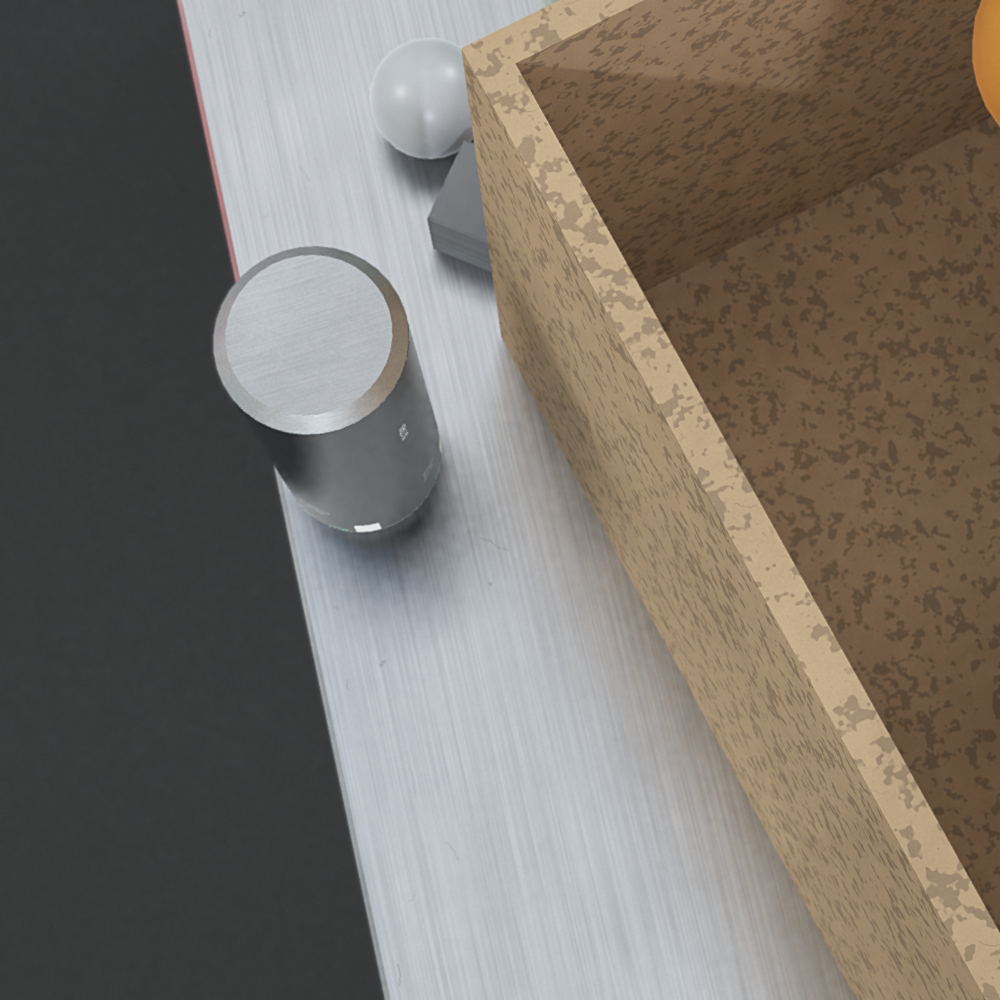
**Is the ball at (422, 98) nearer the camera than the can at (331, 385), or is it the reverse? Tell me briefly.**
The can.

**please estimate depth for pixel (493, 63)
In cm, please. Answer in a sentence.**
I'd say 46.4 centimeters.

**Of pixel (903, 793) and pixel (653, 286), which one is farther from the camera? Answer in a sentence.**
Pixel (653, 286) is further away.

**What is the depth value of pixel (901, 168) in cm? Tell me briefly.**
Around 68.4 centimeters.

**Say the depth of pixel (959, 212). In cm, please. Tell me briefly.**
Roughly 67.9 centimeters from the viewpoint.

**How much distance separates the camera from pixel (417, 554) in cm? Tell me briefly.**
About 66.4 centimeters.

**Give me the depth of pixel (644, 273). In cm, please. Answer in a sentence.**
It's about 65.9 centimeters away.

